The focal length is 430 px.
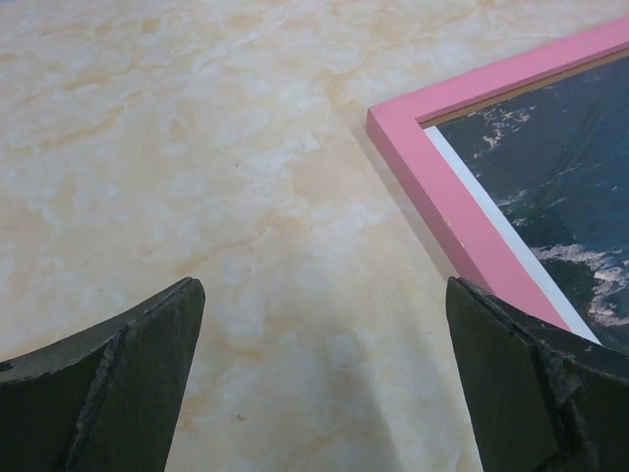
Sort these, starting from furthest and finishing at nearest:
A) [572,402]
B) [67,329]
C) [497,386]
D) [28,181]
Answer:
[28,181], [67,329], [497,386], [572,402]

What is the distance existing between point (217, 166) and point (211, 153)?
0.011 metres

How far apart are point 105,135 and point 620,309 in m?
0.307

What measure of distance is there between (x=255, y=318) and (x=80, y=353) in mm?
127

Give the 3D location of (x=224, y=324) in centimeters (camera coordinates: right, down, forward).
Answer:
(-4.4, 4.4, 20.9)

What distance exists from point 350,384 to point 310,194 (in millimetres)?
108

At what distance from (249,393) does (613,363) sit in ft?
0.494

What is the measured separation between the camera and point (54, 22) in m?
0.349

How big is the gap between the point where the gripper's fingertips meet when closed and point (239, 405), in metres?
0.078

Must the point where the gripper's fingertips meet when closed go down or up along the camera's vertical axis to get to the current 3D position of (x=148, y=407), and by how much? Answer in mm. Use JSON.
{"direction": "down", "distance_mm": 23}

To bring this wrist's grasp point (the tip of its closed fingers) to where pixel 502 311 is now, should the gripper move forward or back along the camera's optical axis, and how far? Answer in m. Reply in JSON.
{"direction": "back", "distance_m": 0.037}

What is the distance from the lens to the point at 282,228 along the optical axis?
23.4cm

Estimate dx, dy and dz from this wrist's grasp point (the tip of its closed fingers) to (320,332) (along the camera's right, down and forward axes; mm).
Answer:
(0, 27, 54)

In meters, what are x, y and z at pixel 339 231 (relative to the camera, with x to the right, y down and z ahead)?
(0.014, -0.002, 0.231)

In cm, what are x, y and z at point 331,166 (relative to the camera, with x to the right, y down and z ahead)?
(1.0, -4.1, 25.4)

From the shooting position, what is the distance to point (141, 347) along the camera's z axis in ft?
0.332

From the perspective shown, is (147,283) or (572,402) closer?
(572,402)

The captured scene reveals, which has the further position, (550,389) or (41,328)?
(41,328)

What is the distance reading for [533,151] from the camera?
9.25 inches

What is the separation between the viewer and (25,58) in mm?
327

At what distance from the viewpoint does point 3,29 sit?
34.8cm

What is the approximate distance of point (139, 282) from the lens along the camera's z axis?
224mm

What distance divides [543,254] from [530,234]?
0.46 inches

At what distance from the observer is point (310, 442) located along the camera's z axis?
18.0cm

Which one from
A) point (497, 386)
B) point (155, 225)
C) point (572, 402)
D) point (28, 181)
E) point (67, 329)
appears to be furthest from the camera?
point (28, 181)

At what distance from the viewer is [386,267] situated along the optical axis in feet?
0.717

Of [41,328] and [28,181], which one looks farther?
[28,181]
